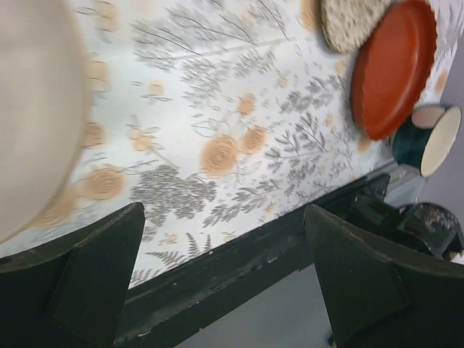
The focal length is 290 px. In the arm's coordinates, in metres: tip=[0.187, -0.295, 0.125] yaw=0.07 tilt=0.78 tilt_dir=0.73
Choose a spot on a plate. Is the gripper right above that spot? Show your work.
Plate: pixel (44, 105)
Going straight down, the gripper lands at: (143, 154)
Offset right in the image ≈ -0.059 m
Offset up in the image ≈ 0.045 m
Image right, in the arm's axes = (cos(yaw), sin(yaw)) = (cos(0.07), sin(0.07)) = (0.998, 0.070)
Image up, in the arm's axes = (-sin(yaw), cos(yaw)) = (-0.070, 0.998)
Move = offset right × image right + offset up × image up = -0.059 × (0.998, 0.070) + 0.045 × (-0.070, 0.998) = (-0.062, 0.041) m
Goal = tip + move = (0.187, -0.295) + (-0.062, 0.041) = (0.125, -0.254) m
Length of the move = √((-0.062)² + 0.041²) = 0.074 m
Lined up (within 0.02 m)? 0.074 ≥ 0.02, so no
